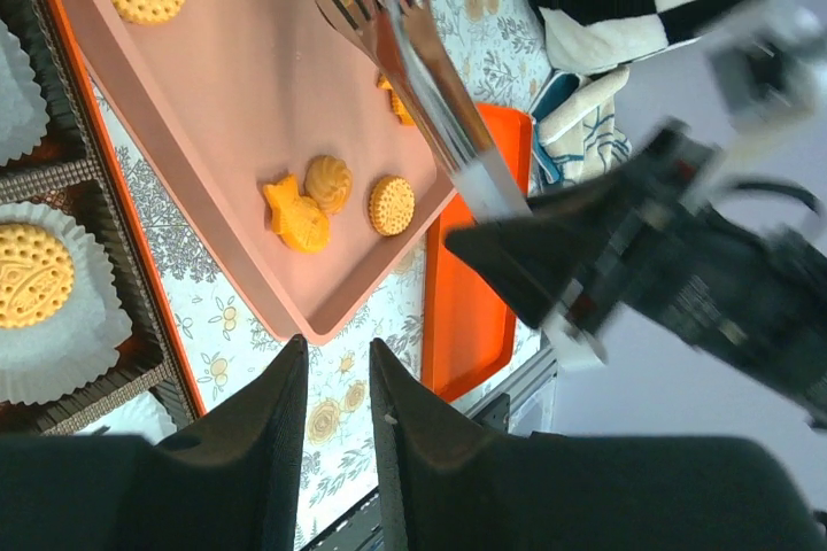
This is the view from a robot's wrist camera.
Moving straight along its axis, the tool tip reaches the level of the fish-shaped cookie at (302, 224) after 15.2 cm.
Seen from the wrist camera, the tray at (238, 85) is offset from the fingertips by 6.2 cm left.
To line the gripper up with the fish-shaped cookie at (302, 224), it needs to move 2.7 cm left.
